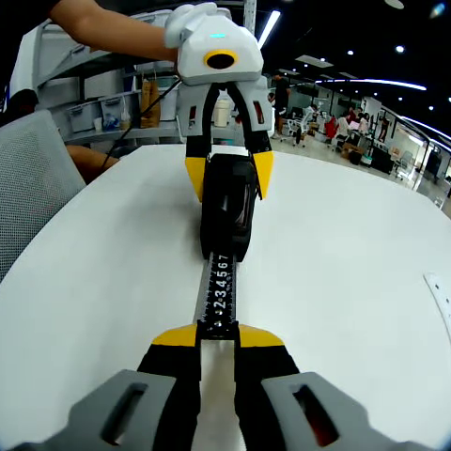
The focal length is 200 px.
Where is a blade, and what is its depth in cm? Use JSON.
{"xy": [218, 318], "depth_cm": 12.2}
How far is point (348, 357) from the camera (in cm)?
11.2
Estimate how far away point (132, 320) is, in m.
0.13
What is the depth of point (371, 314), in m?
0.14
